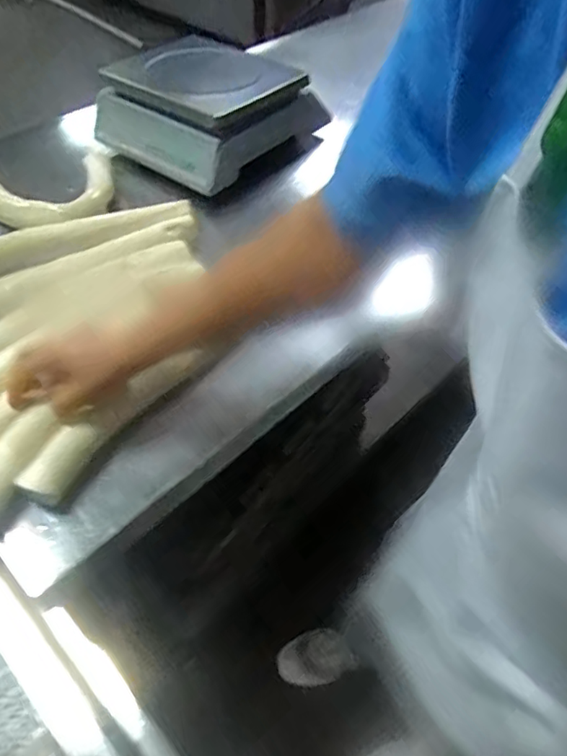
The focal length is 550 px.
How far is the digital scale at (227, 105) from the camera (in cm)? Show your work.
Opposite edges: (104, 67), (313, 134)
True size ~ 38.0 cm
Apparent size = sqrt((313 - 104)**2 + (134 - 67)**2) = 219 px
Depth = focal length * true size / apparent size = 550 * 38.0 / 219 = 95.4 cm
